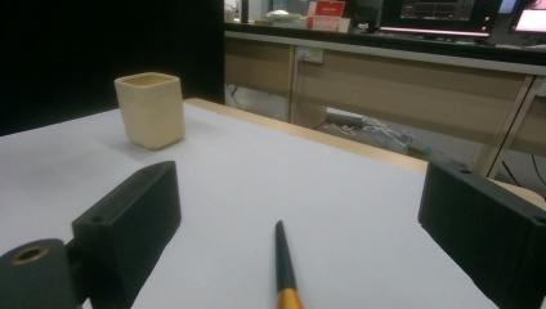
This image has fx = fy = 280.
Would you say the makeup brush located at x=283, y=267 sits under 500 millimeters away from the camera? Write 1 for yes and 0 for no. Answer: 1
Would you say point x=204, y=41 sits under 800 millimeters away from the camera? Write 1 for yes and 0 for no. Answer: 0
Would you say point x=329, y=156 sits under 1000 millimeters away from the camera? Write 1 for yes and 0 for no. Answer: 1
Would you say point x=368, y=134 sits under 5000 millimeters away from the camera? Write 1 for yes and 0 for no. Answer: 1
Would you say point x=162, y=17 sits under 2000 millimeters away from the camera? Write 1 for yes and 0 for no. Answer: 1
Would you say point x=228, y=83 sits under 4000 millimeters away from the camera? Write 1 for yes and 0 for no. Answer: 1
